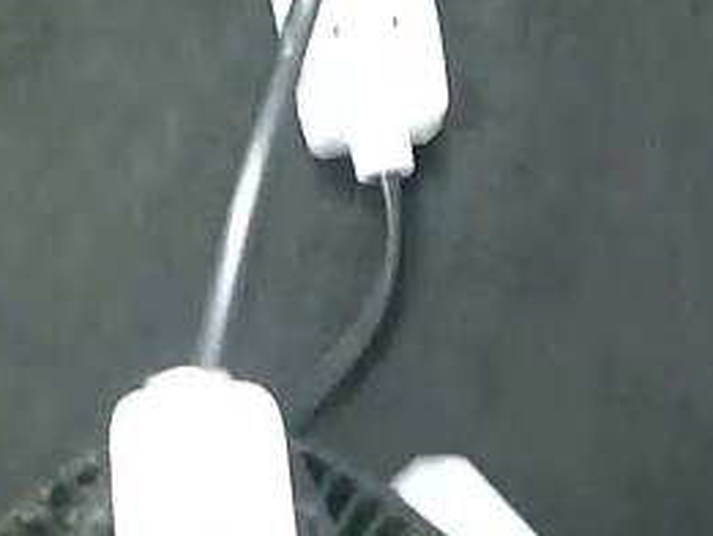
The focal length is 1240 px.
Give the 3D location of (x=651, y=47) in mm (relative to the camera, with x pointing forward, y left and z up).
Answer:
(264, -61, 46)

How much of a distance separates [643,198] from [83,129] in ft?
0.38

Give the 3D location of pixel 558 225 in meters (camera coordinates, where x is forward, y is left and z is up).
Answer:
(0.254, -0.041, 0.009)

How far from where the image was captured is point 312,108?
245 millimetres

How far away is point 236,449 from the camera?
0.11 metres

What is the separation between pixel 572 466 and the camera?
0.24 metres

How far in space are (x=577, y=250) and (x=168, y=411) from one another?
6.24 inches

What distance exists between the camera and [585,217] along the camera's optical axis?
0.26m

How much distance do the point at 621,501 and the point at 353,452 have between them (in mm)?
53

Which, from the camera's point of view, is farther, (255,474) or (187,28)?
(187,28)

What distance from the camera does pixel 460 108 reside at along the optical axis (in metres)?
0.26

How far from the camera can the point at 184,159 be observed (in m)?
0.25

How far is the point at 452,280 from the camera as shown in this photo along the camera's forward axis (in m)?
0.25

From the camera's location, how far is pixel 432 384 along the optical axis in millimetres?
245

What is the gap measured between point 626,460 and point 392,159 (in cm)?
7.4

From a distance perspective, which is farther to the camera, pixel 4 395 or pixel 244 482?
pixel 4 395

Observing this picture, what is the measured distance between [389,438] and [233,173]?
62 mm

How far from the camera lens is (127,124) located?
0.25 meters

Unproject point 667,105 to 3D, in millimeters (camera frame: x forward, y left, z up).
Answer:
(261, -64, 34)

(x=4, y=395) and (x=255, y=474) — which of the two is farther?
(x=4, y=395)

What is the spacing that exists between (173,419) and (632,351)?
158 millimetres
